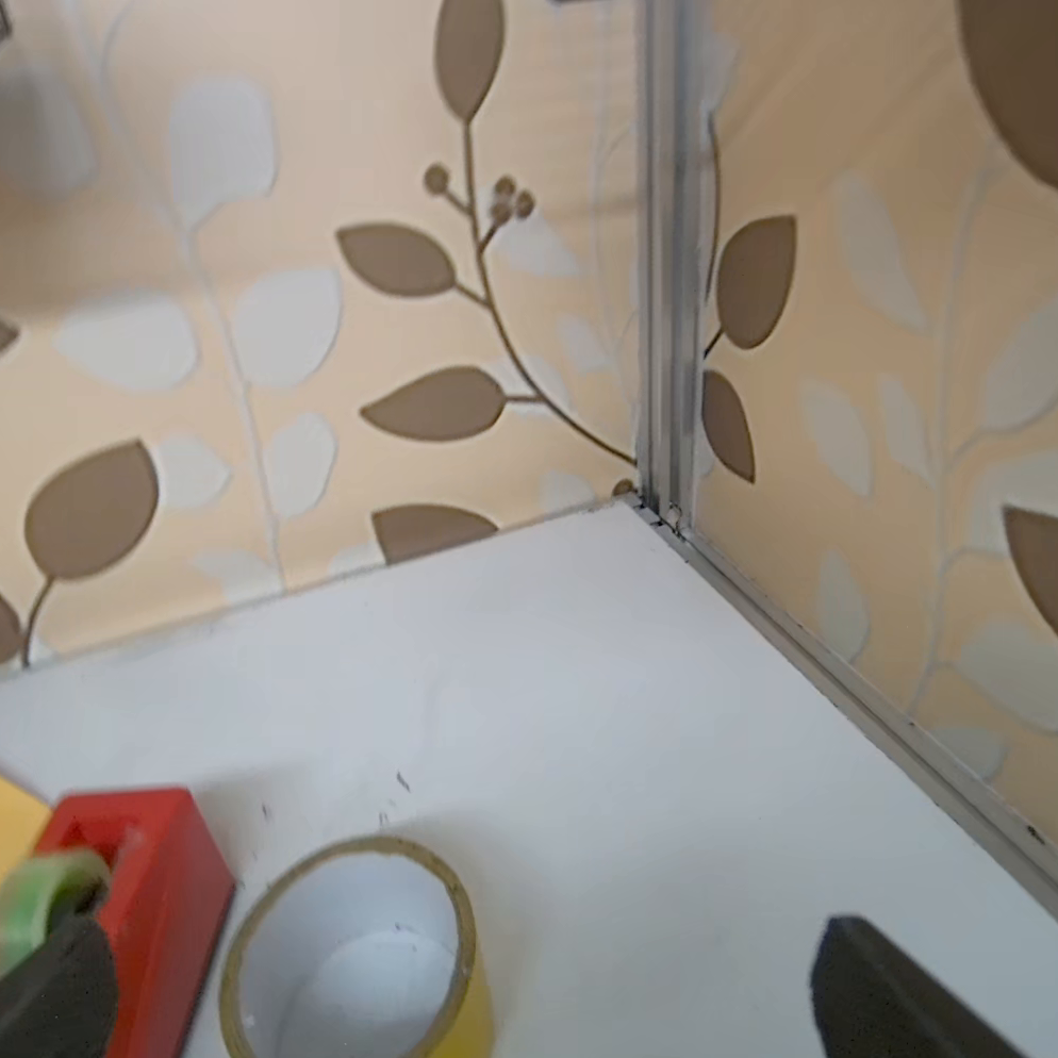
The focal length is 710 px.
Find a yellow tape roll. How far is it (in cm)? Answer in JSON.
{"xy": [352, 970], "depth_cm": 29.2}
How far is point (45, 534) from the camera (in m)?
0.50
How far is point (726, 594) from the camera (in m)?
0.48
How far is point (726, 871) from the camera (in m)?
0.31
